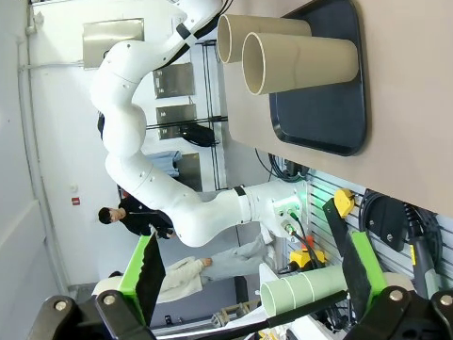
### Longest side of the tall tan paper cup at (278, 62) — how long?
Roughly 16.9 centimeters

### How wide must the gripper open to fit around the tall tan paper cup at (278, 62)?
Roughly 7.0 centimeters

### Estimate the distance between the camera and the tall tan paper cup at (278, 62).
Roughly 42.4 centimeters

